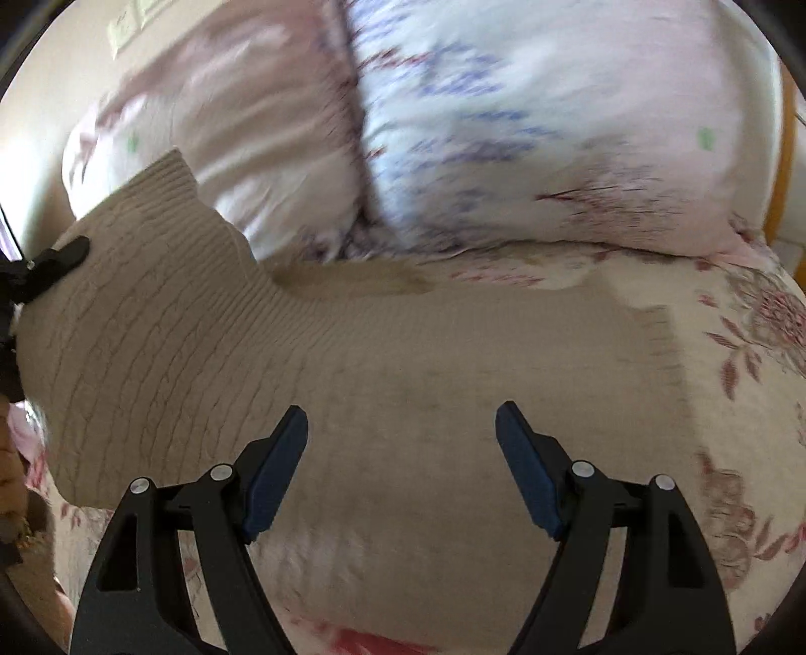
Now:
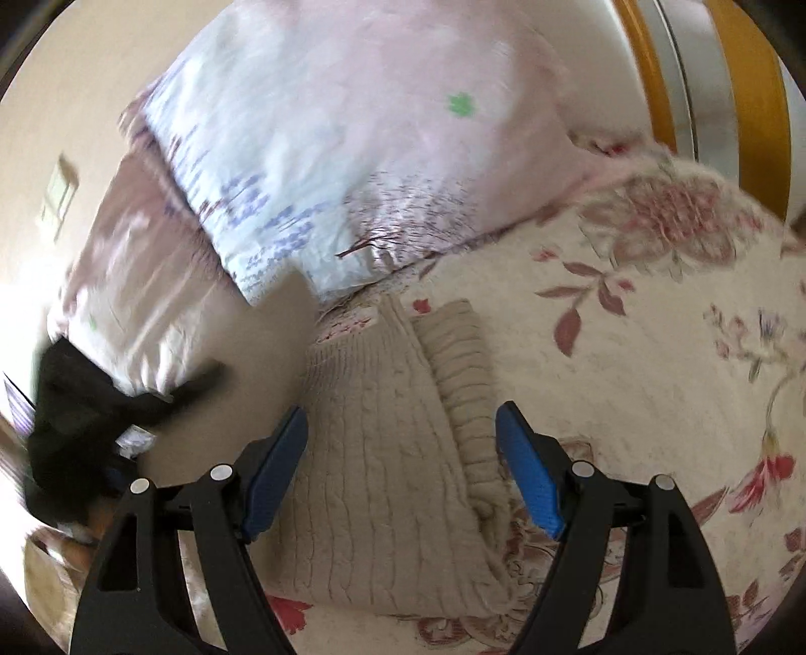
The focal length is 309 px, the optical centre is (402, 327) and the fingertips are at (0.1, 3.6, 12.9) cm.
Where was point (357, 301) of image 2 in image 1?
[511, 251]
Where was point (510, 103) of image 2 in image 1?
[729, 161]
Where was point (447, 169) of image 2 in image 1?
[673, 180]
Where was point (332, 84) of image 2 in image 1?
[623, 39]
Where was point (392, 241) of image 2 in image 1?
[595, 211]
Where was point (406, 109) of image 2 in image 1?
[672, 109]
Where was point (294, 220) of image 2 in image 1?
[516, 129]
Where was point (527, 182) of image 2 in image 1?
[712, 230]
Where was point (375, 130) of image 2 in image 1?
[642, 106]
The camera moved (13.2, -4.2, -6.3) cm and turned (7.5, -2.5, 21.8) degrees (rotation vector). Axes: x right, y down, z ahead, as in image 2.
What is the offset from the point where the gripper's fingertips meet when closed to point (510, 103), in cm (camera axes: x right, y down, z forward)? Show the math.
Match in image 1: (729, 161)
Lens distortion: too large to triangulate
Depth ≈ 18.9 cm
Right of the camera ≈ 8.7 cm
Down from the camera ≈ -18.0 cm
From the fingertips = (right, down, depth) − fingertips = (8.7, -18.0, 18.9) − (0.1, 3.6, 12.9) = (8.6, -21.6, 6.0) cm
Would the fingertips close on that exact spot? no
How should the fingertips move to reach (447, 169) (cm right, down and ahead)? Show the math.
Match in image 1: (673, 180)
Lens distortion: too large to triangulate
Depth ≈ 22.4 cm
Right of the camera ≈ 3.6 cm
Down from the camera ≈ -12.8 cm
From the fingertips = (right, down, depth) − fingertips = (3.6, -12.8, 22.4) − (0.1, 3.6, 12.9) = (3.5, -16.4, 9.5) cm
Would the fingertips close on that exact spot? no
